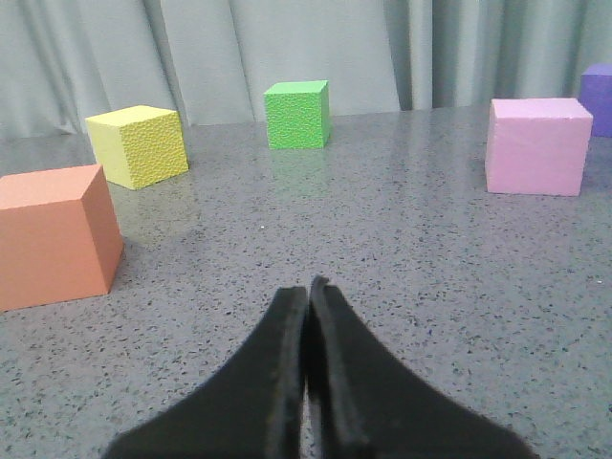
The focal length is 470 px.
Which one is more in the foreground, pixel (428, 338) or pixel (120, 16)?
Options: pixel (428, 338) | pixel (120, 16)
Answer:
pixel (428, 338)
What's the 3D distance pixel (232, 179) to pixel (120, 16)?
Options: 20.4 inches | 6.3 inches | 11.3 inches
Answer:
11.3 inches
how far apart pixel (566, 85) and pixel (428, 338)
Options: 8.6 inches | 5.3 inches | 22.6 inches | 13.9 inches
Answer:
22.6 inches
